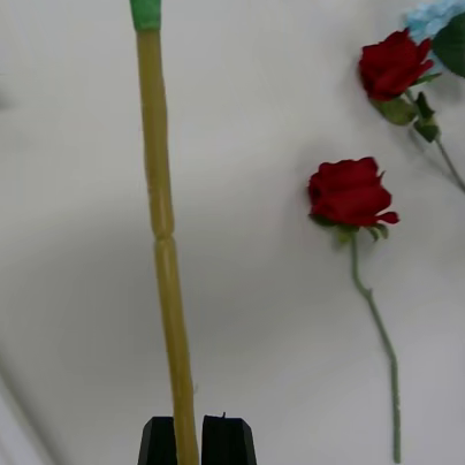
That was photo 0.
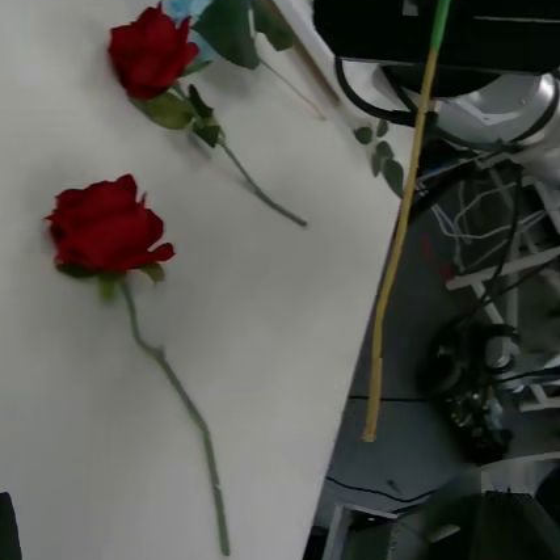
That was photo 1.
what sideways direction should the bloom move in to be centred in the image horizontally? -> right
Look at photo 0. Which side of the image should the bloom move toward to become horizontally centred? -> left
